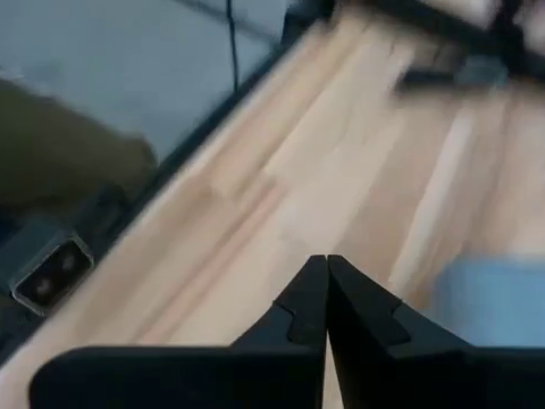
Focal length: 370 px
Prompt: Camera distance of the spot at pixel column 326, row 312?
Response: 70 millimetres

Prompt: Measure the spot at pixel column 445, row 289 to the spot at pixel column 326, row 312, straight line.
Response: 202 millimetres

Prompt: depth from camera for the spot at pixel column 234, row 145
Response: 310 millimetres

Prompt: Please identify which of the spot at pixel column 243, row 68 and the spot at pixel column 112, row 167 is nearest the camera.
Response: the spot at pixel column 112, row 167

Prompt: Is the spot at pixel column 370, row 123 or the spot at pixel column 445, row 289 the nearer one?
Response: the spot at pixel column 445, row 289

